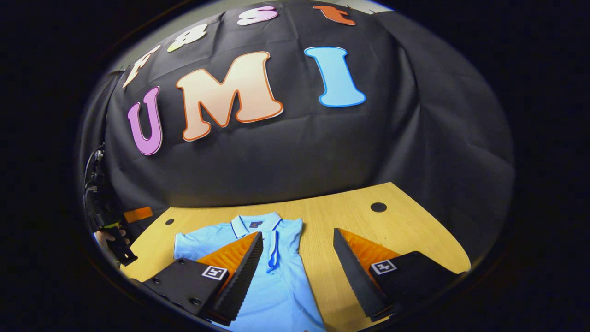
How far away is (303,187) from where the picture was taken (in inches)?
20.58

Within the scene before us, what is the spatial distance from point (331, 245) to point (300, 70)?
587 millimetres

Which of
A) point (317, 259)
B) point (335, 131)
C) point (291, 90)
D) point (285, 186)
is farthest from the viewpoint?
point (285, 186)

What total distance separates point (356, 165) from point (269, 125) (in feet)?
1.127

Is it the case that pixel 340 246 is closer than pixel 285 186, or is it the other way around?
pixel 340 246

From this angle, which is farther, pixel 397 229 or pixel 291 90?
pixel 291 90

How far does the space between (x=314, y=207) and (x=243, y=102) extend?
0.450 metres

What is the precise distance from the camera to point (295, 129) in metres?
0.440

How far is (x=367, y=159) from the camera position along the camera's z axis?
501 millimetres

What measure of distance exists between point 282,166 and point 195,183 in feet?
1.185

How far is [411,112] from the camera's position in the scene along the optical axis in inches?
17.55

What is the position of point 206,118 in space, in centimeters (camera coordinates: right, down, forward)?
(-29.2, -19.1, 38.9)

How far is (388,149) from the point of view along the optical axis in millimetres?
504

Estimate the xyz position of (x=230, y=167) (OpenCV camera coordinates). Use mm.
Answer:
(-222, -8, 470)

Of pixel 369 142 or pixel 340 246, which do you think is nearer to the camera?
pixel 340 246

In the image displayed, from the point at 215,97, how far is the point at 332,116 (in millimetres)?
388

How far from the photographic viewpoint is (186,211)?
529 millimetres

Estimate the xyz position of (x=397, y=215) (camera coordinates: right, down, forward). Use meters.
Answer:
(0.302, 0.153, 0.337)

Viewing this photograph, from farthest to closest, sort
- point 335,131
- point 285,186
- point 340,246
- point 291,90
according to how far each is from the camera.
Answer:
point 285,186 → point 335,131 → point 291,90 → point 340,246

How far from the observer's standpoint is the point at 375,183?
556 mm

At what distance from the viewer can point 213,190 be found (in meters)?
0.506

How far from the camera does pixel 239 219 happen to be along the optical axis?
0.439 metres

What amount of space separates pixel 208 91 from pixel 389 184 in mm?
775
